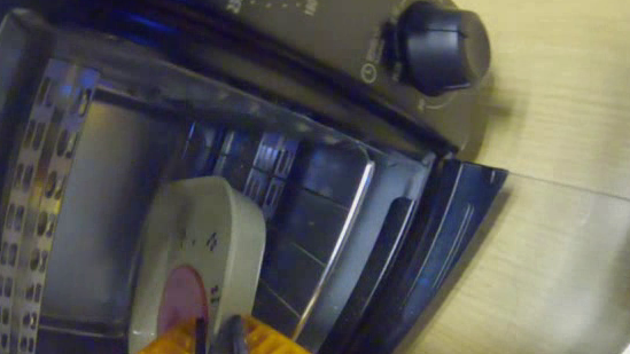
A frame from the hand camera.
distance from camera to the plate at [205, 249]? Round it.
The camera is 15 cm from the plate at [205, 249].

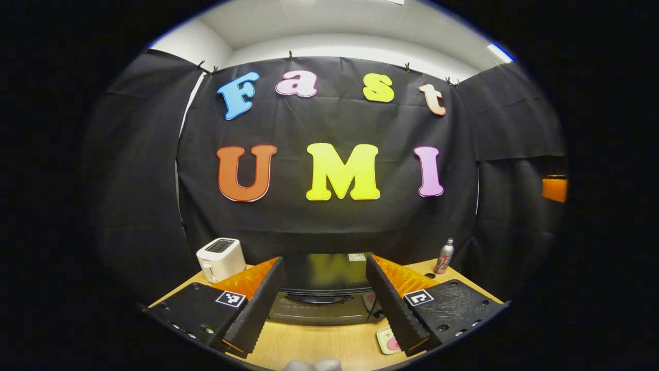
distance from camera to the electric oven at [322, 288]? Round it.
The camera is 28 cm from the electric oven at [322, 288].

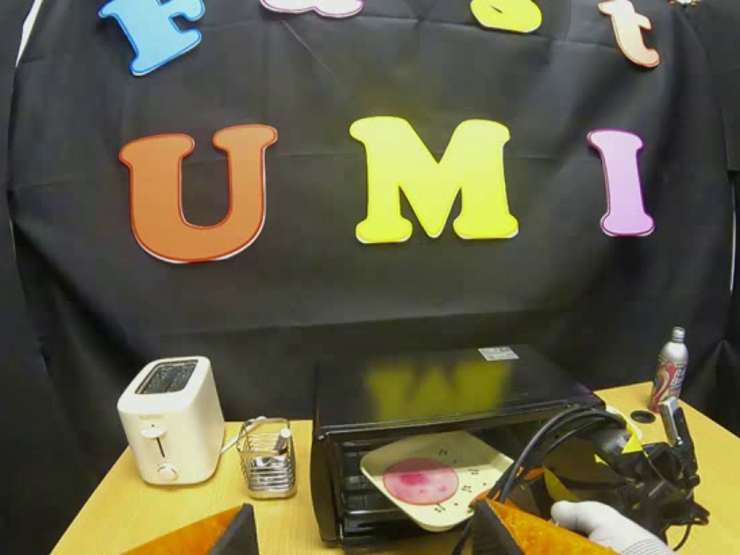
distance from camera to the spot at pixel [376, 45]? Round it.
The camera is 79 cm from the spot at pixel [376, 45].

